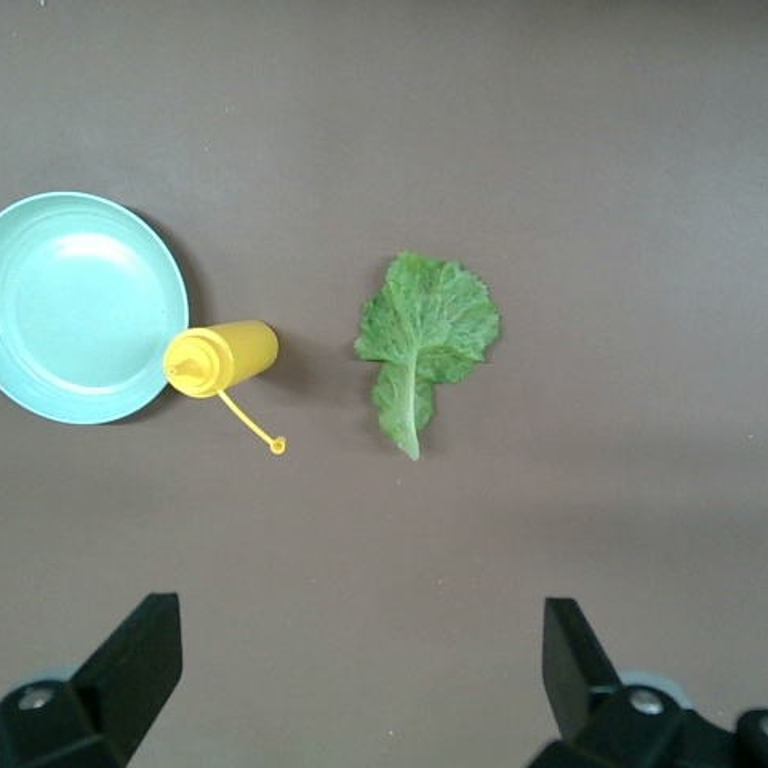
> Poking the yellow squeeze bottle at pixel x=207, y=360 so it drifts toward the leaf: right or left side, as the camera sees it?
Left.
> To swap the yellow squeeze bottle at pixel x=207, y=360 and the leaf, which way should someone at the camera slide the yellow squeeze bottle at pixel x=207, y=360, right or left?
Right.
